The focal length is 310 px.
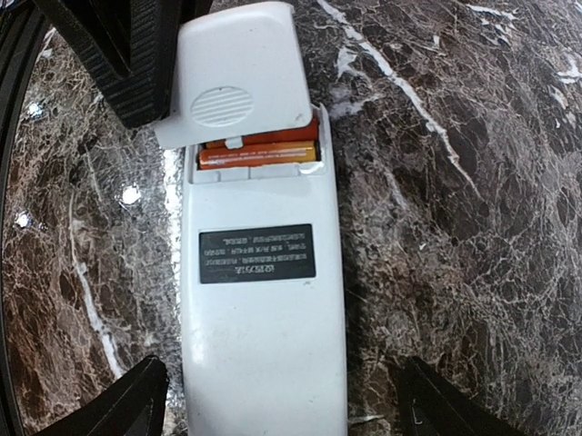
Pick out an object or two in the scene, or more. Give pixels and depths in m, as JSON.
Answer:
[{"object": "cover plate", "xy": [241, 77], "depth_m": 0.074}]

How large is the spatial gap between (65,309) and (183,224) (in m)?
0.078

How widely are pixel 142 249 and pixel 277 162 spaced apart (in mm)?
66

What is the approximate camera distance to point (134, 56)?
69 mm

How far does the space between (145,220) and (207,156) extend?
4.0cm

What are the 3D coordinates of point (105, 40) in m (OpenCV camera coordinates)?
(-0.053, -0.053, 0.072)

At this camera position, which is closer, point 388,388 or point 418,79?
point 388,388

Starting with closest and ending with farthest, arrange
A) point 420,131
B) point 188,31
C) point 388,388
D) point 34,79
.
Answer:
1. point 188,31
2. point 388,388
3. point 420,131
4. point 34,79

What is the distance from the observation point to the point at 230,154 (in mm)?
109

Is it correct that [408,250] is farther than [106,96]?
Yes

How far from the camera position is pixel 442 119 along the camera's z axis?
0.401 feet

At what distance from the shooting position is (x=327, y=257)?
95 millimetres

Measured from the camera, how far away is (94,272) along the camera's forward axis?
118 mm

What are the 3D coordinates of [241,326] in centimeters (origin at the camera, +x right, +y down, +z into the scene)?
(-1.3, 3.3, 9.1)

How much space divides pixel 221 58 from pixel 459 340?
0.125 m

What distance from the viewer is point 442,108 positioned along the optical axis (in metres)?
0.123

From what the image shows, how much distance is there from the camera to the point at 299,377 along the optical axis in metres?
0.086

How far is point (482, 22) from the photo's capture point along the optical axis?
13.6 cm
